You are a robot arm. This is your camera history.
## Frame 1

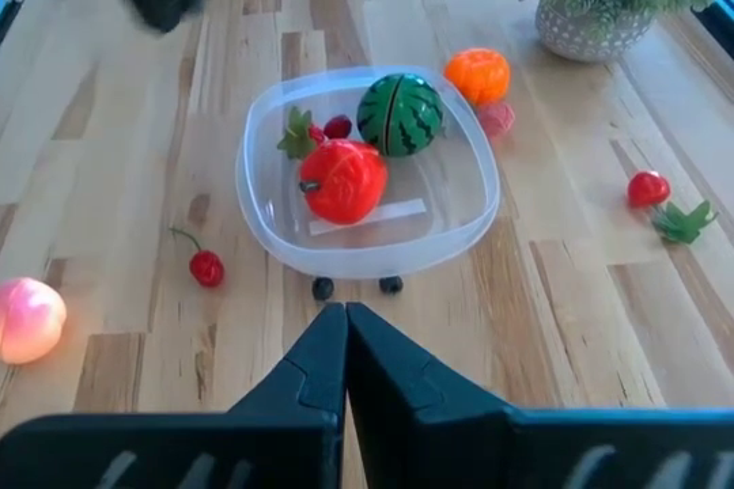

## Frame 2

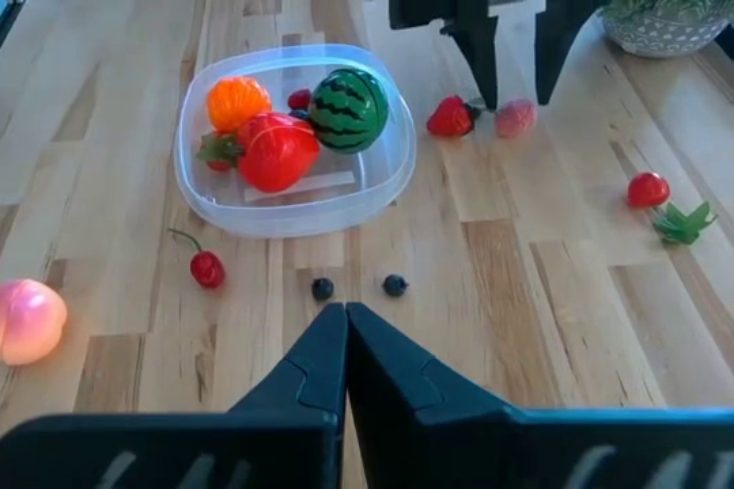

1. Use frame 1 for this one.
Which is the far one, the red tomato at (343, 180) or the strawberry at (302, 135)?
The strawberry
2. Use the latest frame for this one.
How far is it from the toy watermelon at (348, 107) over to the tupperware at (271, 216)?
4 inches
